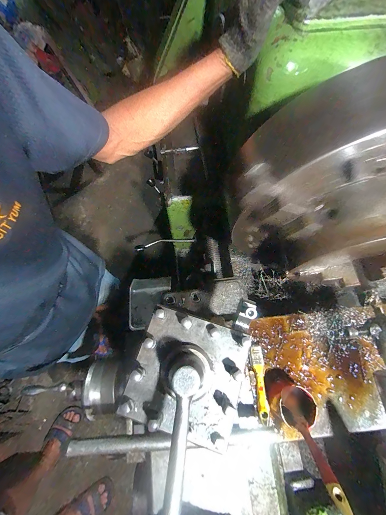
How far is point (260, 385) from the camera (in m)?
0.412
